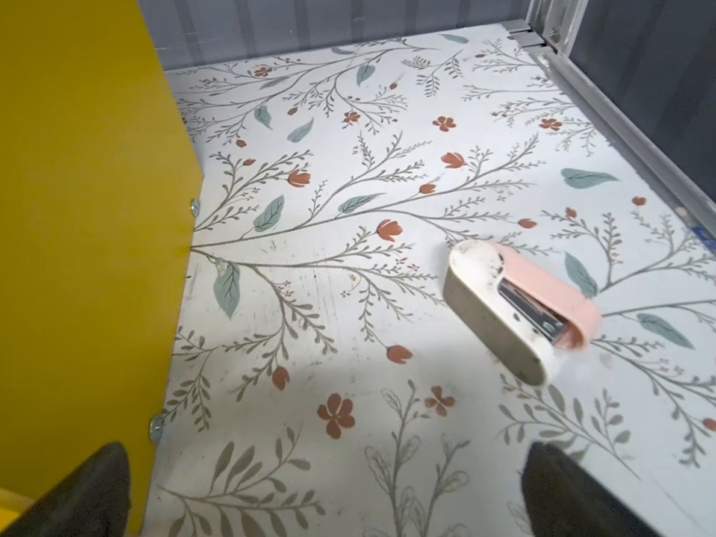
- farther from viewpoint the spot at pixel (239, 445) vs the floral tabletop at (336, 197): The floral tabletop at (336, 197).
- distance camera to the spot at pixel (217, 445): 17.7 centimeters.
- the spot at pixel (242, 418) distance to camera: 18.4 centimeters.
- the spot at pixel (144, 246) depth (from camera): 18.0 centimeters.
